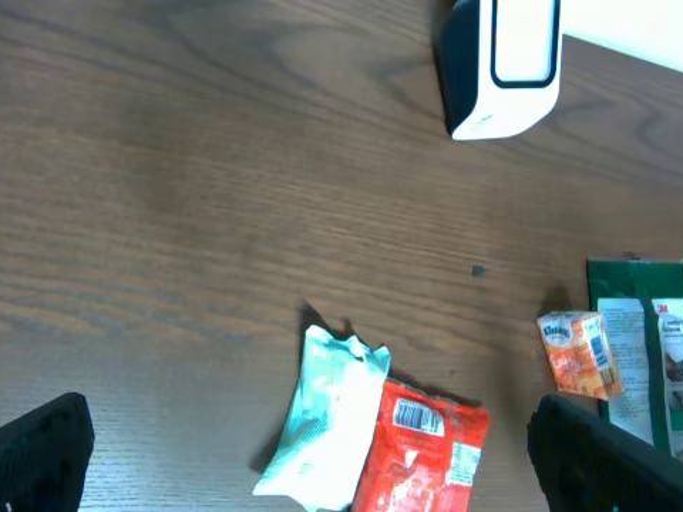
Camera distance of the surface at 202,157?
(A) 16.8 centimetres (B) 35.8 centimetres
B
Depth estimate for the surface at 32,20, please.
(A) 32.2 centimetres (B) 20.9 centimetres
A
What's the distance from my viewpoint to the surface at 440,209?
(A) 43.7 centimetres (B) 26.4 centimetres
A
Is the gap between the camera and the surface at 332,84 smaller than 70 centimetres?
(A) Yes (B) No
A
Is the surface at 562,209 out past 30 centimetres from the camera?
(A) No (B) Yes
B
